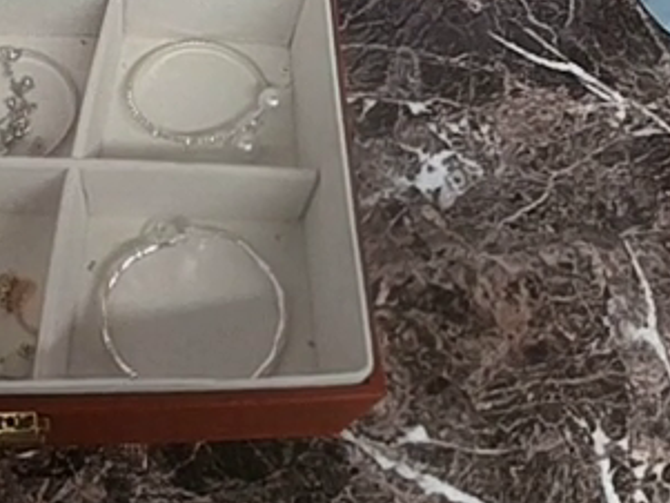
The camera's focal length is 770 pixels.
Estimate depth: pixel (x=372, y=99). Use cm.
33.2
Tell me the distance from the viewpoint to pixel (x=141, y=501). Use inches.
9.4
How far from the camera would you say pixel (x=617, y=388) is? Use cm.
30.1
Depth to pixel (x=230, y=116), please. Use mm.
301
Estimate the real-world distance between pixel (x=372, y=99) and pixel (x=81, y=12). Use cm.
13.1
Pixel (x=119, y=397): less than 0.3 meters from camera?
yes
